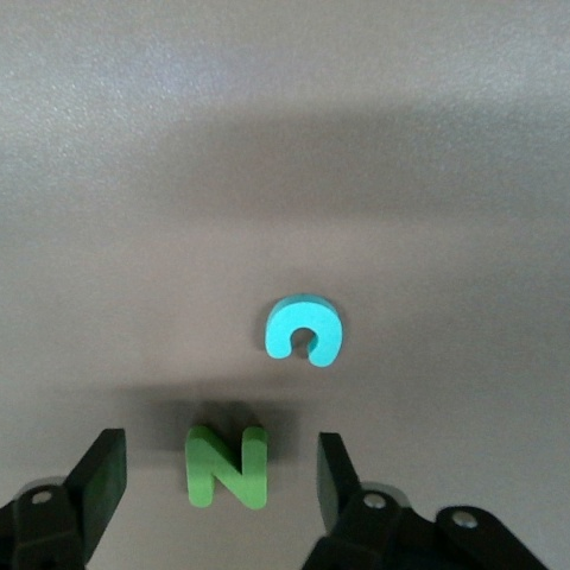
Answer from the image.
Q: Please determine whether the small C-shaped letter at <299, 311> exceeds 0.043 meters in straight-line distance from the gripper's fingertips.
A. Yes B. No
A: A
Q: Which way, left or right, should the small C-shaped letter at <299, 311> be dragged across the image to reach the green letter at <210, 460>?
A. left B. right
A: A
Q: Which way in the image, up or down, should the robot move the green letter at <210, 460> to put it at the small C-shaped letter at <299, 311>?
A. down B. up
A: B
